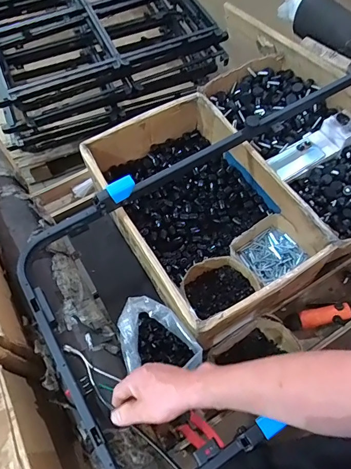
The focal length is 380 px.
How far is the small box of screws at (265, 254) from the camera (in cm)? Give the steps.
Edge pixels: (242, 264), (292, 227)
Actual span ~ 14.4 cm
Apparent span = sqrt((292 - 242)**2 + (264 - 227)**2) = 62 px
Distance from the camera = focal length * actual span / apparent span = 380 * 14.4 / 62 = 88.3 cm
